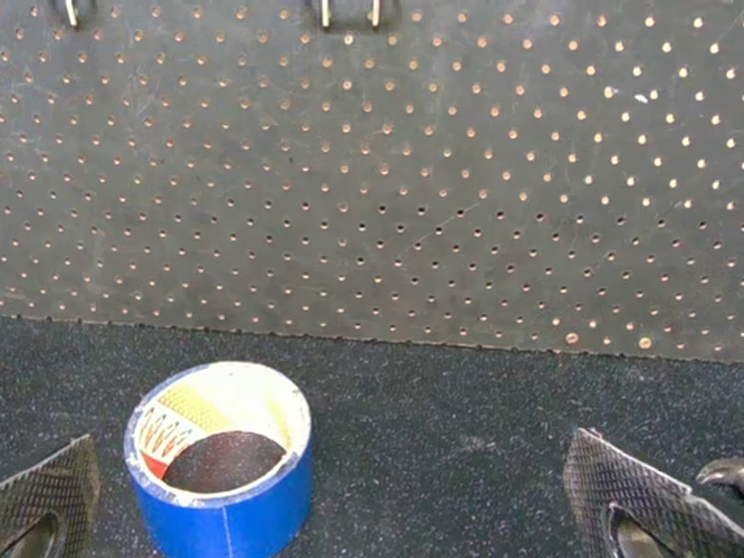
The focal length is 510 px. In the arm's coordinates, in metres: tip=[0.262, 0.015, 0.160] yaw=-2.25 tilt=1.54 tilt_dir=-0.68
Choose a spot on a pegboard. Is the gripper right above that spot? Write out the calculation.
Pegboard: pixel (520, 175)
Going straight down, the gripper lands: below the picture
Offset right in the picture ~ 0.112 m
Offset up in the picture ~ 0.241 m
Picture right, in the arm's axes = (cos(yaw), sin(yaw)) = (cos(-2.25), sin(-2.25)) = (-0.628, -0.778)
Picture up, in the arm's axes = (-sin(yaw), cos(yaw)) = (0.778, -0.628)
Move = offset right * picture right + offset up * picture up = 0.112 * (-0.628, -0.778) + 0.241 * (0.778, -0.628) = (0.117, -0.238) m
Target = tip + move = (0.262, 0.015) + (0.117, -0.238) = (0.379, -0.223) m
Distance to move = sqrt(0.117**2 + (-0.238)**2) = 0.265 m
Lined up (within 0.02 m)? 0.265 >= 0.02, so no
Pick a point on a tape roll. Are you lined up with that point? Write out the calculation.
Tape roll: pixel (217, 444)
Going straight down, the gripper lands: below the picture
Offset right in the picture ~ -0.069 m
Offset up in the picture ~ 0.138 m
Picture right, in the arm's axes = (cos(yaw), sin(yaw)) = (cos(-2.25), sin(-2.25)) = (-0.628, -0.778)
Picture up, in the arm's axes = (-sin(yaw), cos(yaw)) = (0.778, -0.628)
Move = offset right * picture right + offset up * picture up = -0.069 * (-0.628, -0.778) + 0.138 * (0.778, -0.628) = (0.151, -0.033) m
Target = tip + move = (0.262, 0.015) + (0.151, -0.033) = (0.413, -0.018) m
Distance to move = sqrt(0.151**2 + (-0.033)**2) = 0.155 m
Lined up (within 0.02 m)? 0.155 >= 0.02, so no
